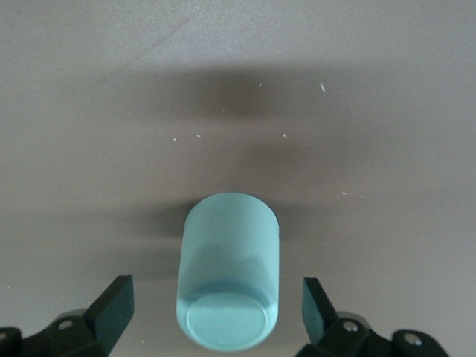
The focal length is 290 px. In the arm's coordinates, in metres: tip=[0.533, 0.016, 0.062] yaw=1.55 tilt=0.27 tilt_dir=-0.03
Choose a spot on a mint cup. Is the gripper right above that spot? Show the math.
Mint cup: at (230, 253)
Where the gripper would land: (220, 284)
Gap right in the picture ≈ 0.006 m
Gap up in the picture ≈ 0.015 m
Picture right, in the arm's axes = (cos(yaw), sin(yaw)) = (cos(1.55), sin(1.55)) = (0.021, 1.000)
Picture up, in the arm's axes = (-sin(yaw), cos(yaw)) = (-1.000, 0.021)
Move = gap right × picture right + gap up × picture up = 0.006 × (0.021, 1.000) + 0.015 × (-1.000, 0.021) = (-0.015, 0.006) m
New position = tip + move = (0.533, 0.016) + (-0.015, 0.006) = (0.518, 0.022) m
Distance to move = √((-0.015)² + 0.006²) = 0.016 m
Lined up (within 0.02 m)? 0.016 < 0.02, so yes
